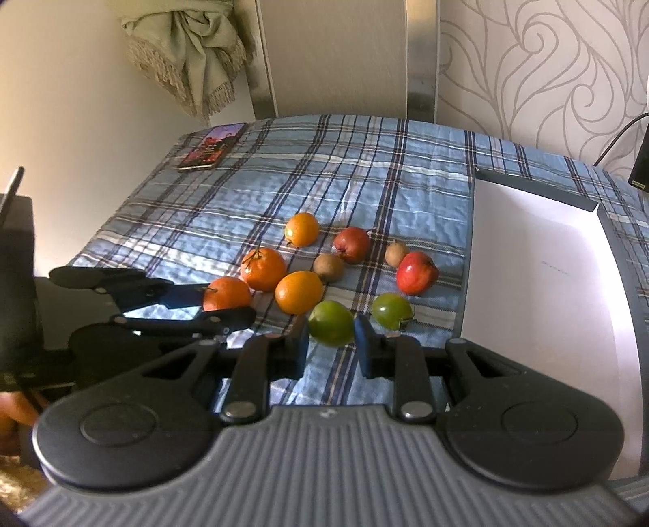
Prompt: Tell me how far into the scene the spot at pixel (207, 134) sits, measured from the camera. (Unit: millimeters) Number only.
Response: 528

Prompt: Tell me how far into the scene the spot at pixel (248, 394) sits, measured from the camera. (Unit: millimeters) Number only.
Response: 61

Prompt: Tell me how far into the scene the spot at pixel (314, 323) sits, measured from the camera. (Unit: millimeters) Number only.
Response: 145

